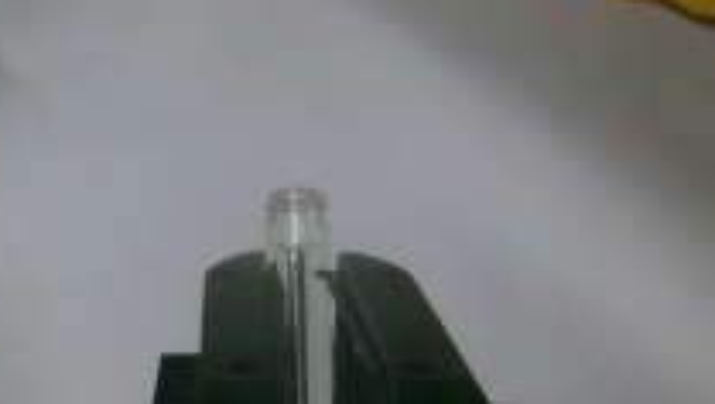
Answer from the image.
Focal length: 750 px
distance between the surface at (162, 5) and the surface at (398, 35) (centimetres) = 9.4
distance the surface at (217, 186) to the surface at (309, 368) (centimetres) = 15.3
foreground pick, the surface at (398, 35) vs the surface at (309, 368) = surface at (309, 368)
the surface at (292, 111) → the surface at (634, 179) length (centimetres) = 10.3
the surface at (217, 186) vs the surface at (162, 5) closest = surface at (217, 186)
